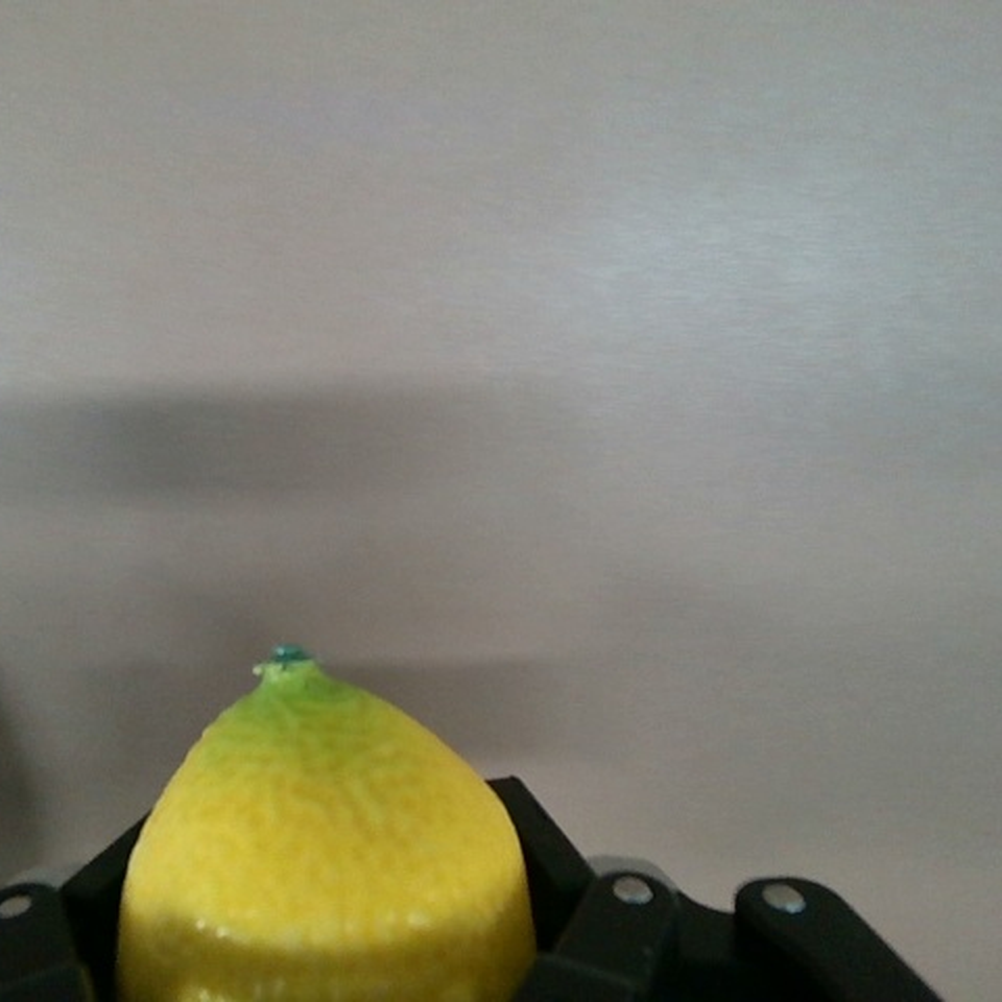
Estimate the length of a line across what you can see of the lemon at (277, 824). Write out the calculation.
Physical size ≈ 5.0 cm
Endpoints: (147, 824), (510, 824)
Apparent size = 510 - 147 = 363 px
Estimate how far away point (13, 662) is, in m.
0.24
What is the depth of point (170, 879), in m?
0.10
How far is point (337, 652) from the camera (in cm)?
23.8
